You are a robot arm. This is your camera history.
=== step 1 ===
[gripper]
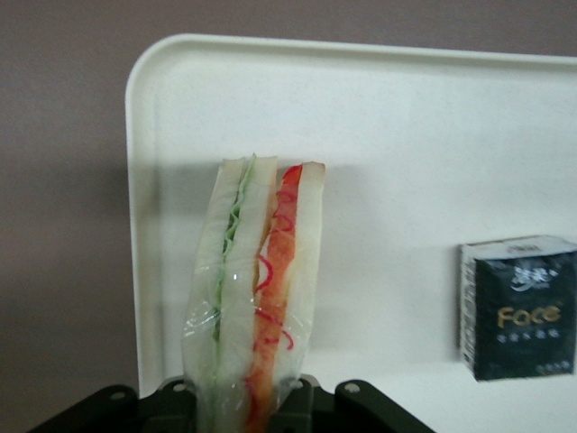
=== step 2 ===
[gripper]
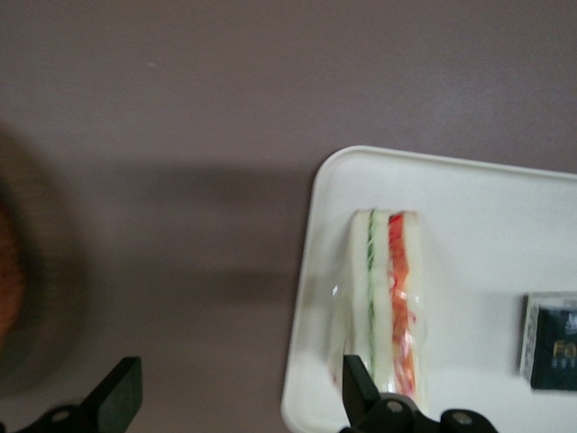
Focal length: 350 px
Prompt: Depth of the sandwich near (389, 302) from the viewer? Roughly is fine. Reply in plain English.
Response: Roughly 248 mm.

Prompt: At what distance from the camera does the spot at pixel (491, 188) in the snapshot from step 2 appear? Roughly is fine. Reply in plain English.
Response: Maybe 274 mm.

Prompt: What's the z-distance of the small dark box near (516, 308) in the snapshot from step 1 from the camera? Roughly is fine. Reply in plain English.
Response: 197 mm from the camera.

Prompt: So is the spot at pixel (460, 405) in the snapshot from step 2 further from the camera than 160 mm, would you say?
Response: Yes.

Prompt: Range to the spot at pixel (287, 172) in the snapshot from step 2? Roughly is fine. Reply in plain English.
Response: Roughly 287 mm from the viewpoint.

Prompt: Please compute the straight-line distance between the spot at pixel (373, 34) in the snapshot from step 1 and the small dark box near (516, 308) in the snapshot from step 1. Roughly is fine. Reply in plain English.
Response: 169 mm

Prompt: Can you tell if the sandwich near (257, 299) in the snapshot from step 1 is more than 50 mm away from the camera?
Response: Yes.

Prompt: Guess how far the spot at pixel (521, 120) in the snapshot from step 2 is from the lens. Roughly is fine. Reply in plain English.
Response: Approximately 263 mm.

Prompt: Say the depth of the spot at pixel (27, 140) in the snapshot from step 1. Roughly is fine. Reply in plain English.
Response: Roughly 194 mm from the viewpoint.

